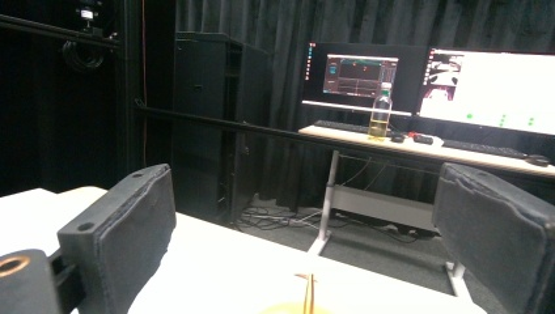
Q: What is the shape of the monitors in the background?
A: Flat and rectangular
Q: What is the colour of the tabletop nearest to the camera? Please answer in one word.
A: White
Q: Length of the straight line joining the point at (182, 270) and the spot at (308, 295) in feet?
A: 0.7 feet
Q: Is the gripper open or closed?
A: The gripper is open.
Q: Distance of the spot at (308, 295) from the lens in feet?
A: 0.7 feet
Q: Please tell me the depth of the point at (170, 105) as seen from the camera. In feet, please.
A: 4.7 feet
